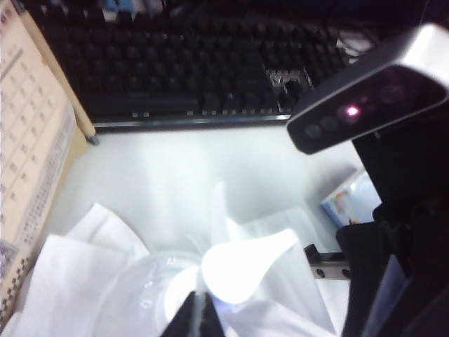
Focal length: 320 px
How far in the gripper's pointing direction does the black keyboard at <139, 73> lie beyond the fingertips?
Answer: 25.7 cm
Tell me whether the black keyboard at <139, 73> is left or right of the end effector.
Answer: Left
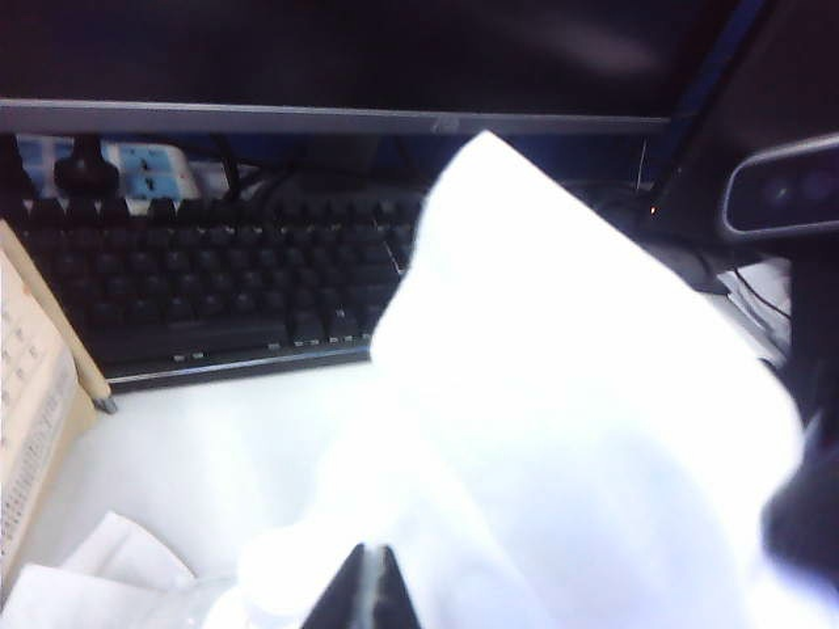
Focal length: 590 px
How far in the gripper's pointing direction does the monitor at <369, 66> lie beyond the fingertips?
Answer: 32.5 cm
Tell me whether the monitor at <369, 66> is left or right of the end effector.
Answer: Left
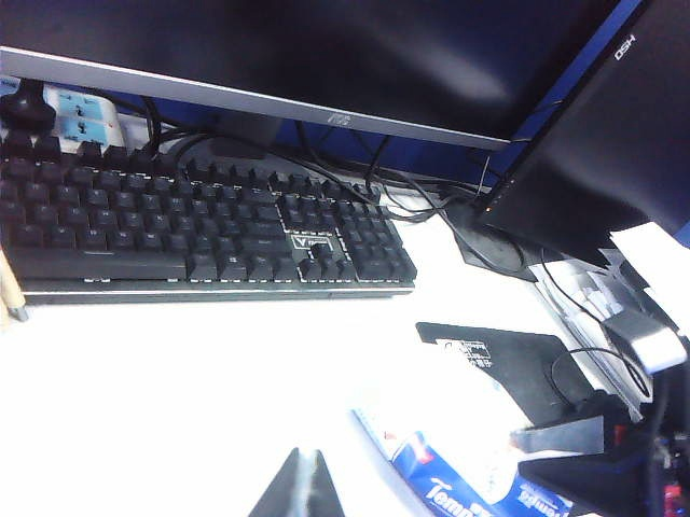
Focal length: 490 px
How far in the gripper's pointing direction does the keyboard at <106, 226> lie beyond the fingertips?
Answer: 25.4 cm
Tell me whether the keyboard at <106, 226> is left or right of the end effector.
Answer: Left
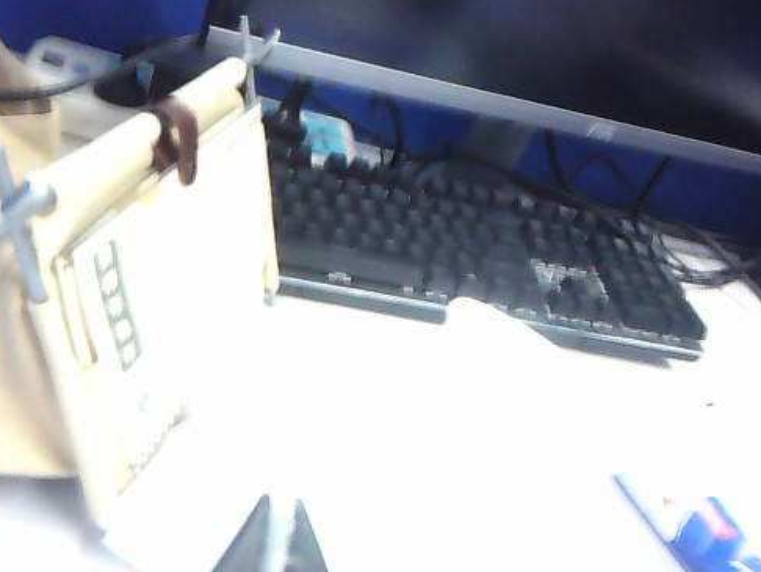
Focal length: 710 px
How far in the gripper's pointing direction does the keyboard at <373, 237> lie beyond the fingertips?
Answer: 36.7 cm
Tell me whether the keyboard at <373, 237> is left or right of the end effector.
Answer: Right
